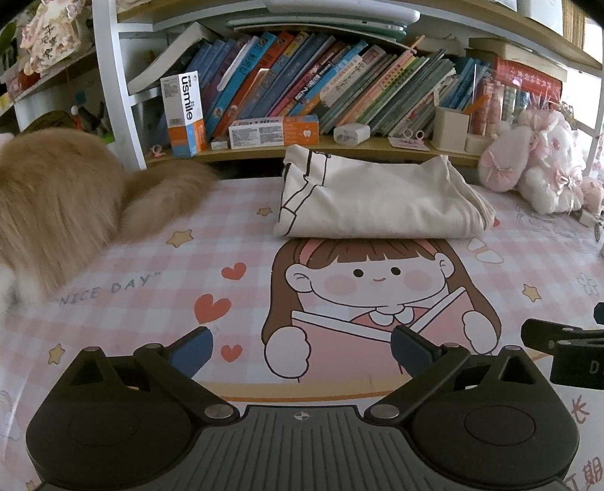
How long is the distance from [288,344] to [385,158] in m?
0.33

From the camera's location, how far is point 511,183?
352 mm

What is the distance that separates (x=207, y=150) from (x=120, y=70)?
0.699 ft

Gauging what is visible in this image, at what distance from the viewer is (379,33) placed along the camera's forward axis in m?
0.32

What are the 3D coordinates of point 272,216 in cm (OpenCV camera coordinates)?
(-3.5, -3.5, 33.6)

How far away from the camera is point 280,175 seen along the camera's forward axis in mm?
459

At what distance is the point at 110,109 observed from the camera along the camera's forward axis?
34.2cm

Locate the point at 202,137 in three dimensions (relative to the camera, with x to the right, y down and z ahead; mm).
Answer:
(-165, -181, 427)

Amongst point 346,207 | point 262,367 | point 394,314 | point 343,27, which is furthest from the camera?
point 343,27

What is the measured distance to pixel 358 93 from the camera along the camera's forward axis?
1.386 feet

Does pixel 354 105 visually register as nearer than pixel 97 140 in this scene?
No

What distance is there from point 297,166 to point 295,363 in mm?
242

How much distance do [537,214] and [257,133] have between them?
46.7 centimetres

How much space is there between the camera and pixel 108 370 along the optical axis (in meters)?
0.07

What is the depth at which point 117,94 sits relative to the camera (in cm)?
32.9

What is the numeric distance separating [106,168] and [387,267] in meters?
0.36

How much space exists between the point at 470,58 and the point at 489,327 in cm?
46.4

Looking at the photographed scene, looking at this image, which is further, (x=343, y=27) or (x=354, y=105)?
(x=354, y=105)

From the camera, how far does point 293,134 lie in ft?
1.36

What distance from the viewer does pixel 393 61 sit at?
385 millimetres

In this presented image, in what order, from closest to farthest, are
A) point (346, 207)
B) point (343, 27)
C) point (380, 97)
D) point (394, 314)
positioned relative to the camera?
point (394, 314) → point (346, 207) → point (343, 27) → point (380, 97)

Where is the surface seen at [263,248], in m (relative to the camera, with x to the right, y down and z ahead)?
(-0.039, 0.003, 0.289)

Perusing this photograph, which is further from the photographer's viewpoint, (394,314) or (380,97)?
(380,97)
